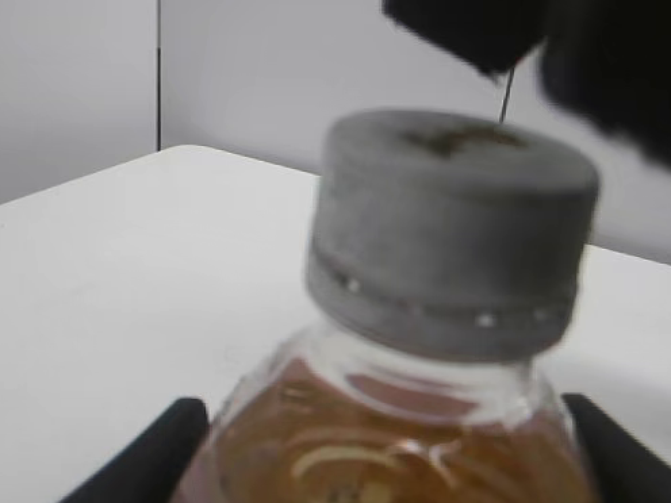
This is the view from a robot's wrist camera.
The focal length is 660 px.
How far away does pixel <102, 495> sit from the point where this was shot?
(a) 1.6 in (b) 3.5 in (c) 7.5 in (d) 16.4 in
b
From where this photo was taken, how far away is pixel <199, 153>?
(a) 10.0 in (b) 27.8 in (c) 16.7 in
b
Pixel <250, 93> farther than pixel <613, 477> by?
(a) 9.3 in (b) 15.0 in (c) 24.0 in
c
Is the camera more than 50 in away from pixel <260, 60>?
(a) No (b) Yes
a
What is the Euclidean distance between pixel <191, 27> and pixel <250, 93>?
(a) 3.7 in (b) 2.6 in
a
Need depth of pixel <200, 53> from the camera.
(a) 28.0 in (b) 58.2 in (c) 40.4 in (d) 83.8 in
a
So how far away from us is pixel <191, 27> in this picture?
(a) 27.8 in (b) 8.7 in (c) 12.8 in (d) 18.8 in
a
